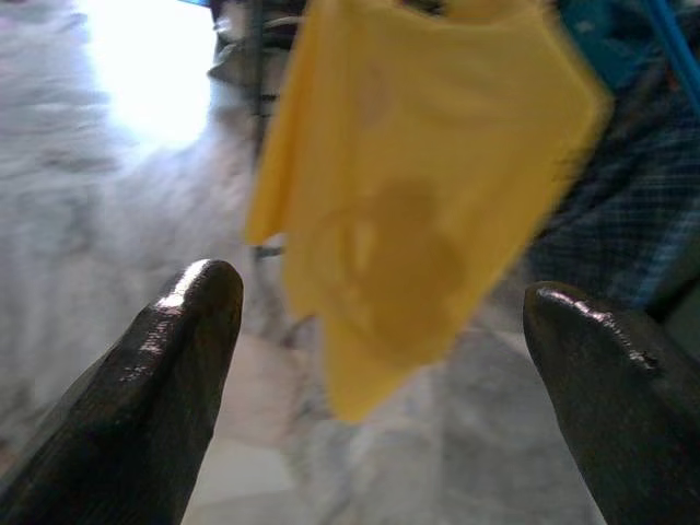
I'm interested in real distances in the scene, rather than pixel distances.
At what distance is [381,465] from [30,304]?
76.3cm

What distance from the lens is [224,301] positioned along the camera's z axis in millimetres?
88

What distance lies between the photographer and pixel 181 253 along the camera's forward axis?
1.054 metres

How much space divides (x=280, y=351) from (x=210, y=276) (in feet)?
2.900

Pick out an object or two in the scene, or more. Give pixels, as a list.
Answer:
- shirt (420,174)

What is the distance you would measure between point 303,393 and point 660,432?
34.61 inches

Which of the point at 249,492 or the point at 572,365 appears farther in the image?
the point at 249,492

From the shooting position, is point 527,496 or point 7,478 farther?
point 527,496

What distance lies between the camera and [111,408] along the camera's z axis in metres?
0.057

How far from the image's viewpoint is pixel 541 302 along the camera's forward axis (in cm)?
9.5

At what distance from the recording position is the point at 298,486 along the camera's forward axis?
0.791m

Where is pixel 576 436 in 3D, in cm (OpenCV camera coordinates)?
(4.0, 3.1, 8.0)

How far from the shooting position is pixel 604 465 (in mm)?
72

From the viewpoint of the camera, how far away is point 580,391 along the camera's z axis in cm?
7.9

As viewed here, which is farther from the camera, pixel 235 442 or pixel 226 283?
pixel 235 442

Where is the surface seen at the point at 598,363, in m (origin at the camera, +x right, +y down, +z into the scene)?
(0.041, 0.017, 0.074)

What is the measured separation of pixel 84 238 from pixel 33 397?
0.377 m

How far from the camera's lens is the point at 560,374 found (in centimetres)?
8.6
